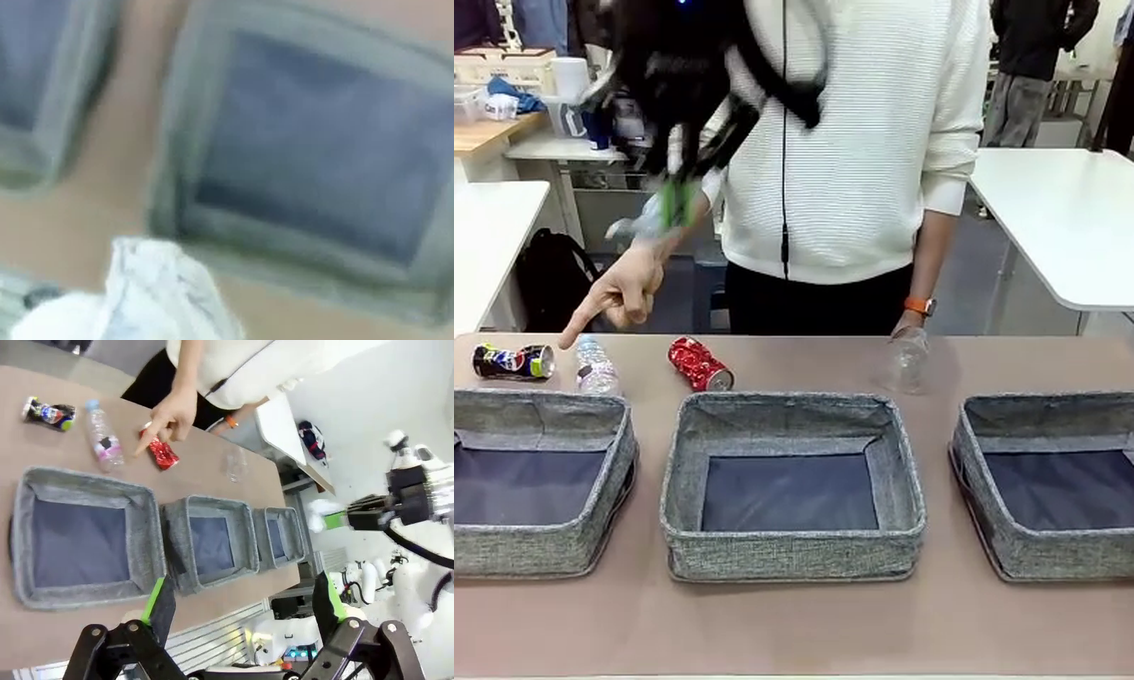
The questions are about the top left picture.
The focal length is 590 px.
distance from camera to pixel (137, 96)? The camera is 51.1 cm from pixel (137, 96).
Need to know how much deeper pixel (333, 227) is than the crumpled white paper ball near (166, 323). Pixel (333, 227) is 40.3 cm farther back.
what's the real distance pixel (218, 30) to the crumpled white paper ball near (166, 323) I'd say 38.8 cm.
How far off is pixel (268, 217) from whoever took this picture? Roughly 52.7 cm from the viewpoint.
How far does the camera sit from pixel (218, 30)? 48.4 cm from the camera.
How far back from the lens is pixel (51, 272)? Its depth is about 54.5 cm.
